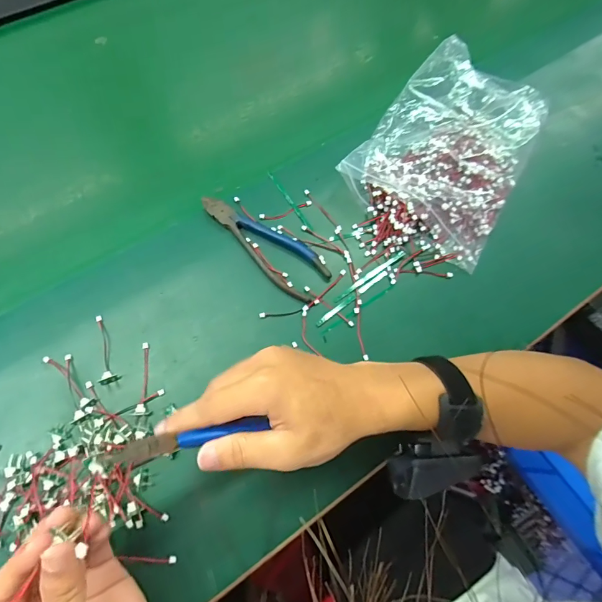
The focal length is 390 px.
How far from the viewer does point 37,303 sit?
14.59 inches

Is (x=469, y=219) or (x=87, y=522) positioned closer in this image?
(x=87, y=522)

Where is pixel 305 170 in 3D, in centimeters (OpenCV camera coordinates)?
(0.5, -14.1, 42.0)

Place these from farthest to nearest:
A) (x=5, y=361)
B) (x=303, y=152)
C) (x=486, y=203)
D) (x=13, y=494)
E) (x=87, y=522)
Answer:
(x=303, y=152)
(x=486, y=203)
(x=5, y=361)
(x=13, y=494)
(x=87, y=522)

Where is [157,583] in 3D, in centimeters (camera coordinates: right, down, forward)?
(-10.4, 20.4, 29.1)

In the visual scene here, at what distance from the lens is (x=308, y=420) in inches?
9.53

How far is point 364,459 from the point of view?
33.0cm

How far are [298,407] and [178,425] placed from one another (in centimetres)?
7.9

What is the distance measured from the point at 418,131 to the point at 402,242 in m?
0.146

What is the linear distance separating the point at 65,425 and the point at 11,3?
1.868ft

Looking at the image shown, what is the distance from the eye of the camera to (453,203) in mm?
391

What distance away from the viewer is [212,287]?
0.371 metres

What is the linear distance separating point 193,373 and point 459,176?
330mm

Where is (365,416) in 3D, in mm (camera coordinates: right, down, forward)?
(42, 75, 257)

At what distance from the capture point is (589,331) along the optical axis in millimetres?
747

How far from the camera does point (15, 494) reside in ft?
1.000

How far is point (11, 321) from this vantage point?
0.363 metres

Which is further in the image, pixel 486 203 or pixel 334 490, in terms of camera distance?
pixel 486 203

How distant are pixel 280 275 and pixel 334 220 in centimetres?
8.3

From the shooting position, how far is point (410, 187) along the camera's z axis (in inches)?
15.22

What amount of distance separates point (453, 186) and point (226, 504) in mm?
365

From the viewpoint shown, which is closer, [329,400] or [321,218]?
[329,400]

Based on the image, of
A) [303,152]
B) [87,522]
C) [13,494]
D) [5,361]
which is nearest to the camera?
[87,522]
